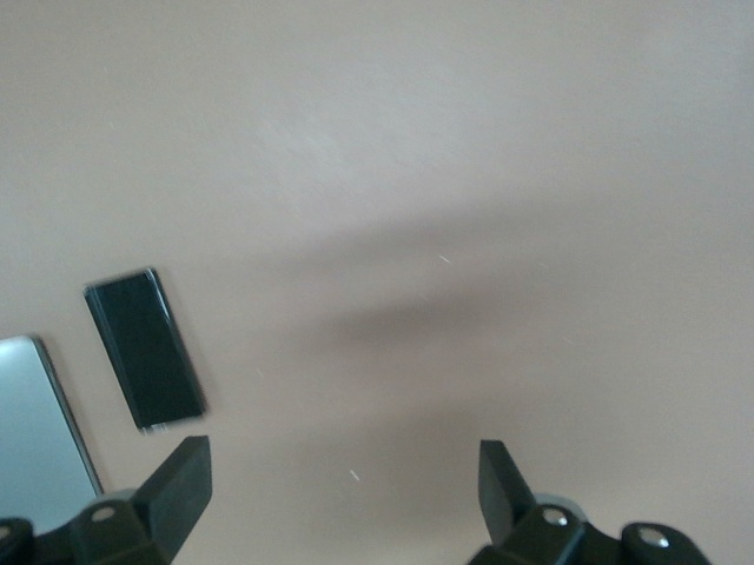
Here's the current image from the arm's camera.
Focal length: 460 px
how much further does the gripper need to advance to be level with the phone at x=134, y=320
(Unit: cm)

28.2

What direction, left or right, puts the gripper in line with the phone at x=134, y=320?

left

